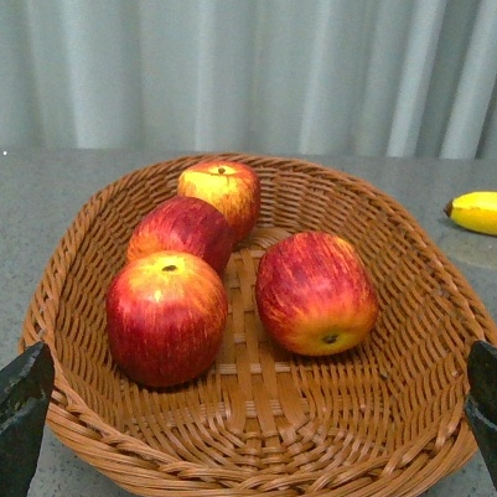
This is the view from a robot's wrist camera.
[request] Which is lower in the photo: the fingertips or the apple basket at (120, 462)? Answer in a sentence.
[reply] The apple basket at (120, 462) is lower in the photo.
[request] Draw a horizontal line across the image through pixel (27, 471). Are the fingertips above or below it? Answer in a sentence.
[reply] In the image, the fingertips are above pixel (27, 471).
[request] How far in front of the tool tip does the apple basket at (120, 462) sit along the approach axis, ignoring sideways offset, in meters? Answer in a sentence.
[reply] The forward offset of the apple basket at (120, 462) from the gripper's fingertips along the gripper's axis is 0.034 m.
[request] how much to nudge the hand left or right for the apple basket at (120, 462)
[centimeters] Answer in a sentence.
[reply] The left/right displacement of the apple basket at (120, 462) relative to the tool tip is 3.9 cm left.
